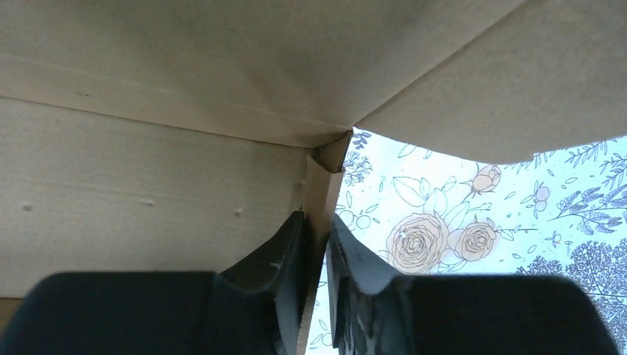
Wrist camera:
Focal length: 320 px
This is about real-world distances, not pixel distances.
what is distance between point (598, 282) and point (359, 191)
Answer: 20.3 cm
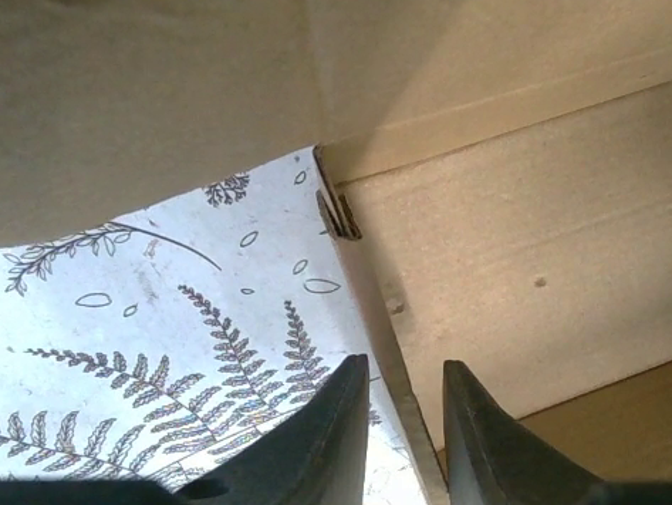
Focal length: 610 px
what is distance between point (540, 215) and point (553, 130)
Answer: 2.4 cm
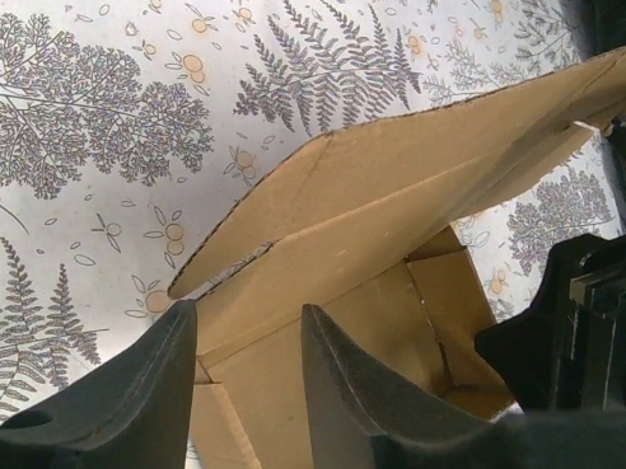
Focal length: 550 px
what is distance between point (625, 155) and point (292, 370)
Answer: 18.6 cm
